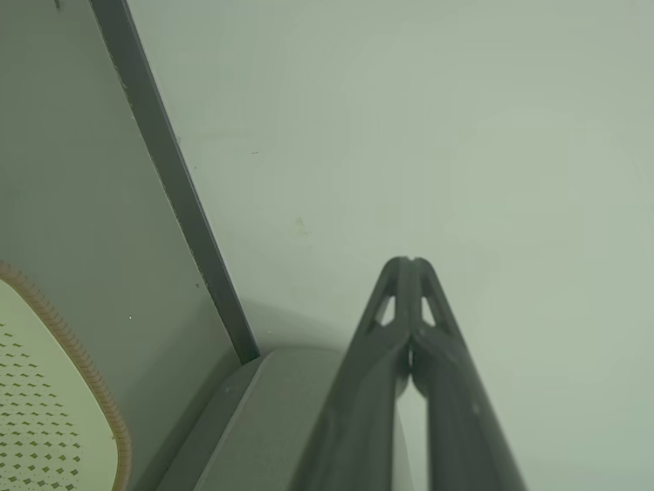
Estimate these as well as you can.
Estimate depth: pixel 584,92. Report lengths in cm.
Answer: 36.5 centimetres
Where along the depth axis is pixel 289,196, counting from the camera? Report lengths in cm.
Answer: 52.7 centimetres
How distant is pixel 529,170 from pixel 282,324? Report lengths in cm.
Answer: 38.8 centimetres
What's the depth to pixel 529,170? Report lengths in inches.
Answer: 16.2 inches
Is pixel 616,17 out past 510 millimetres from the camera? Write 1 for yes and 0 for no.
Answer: 0
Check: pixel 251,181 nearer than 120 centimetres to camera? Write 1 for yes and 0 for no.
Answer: 1
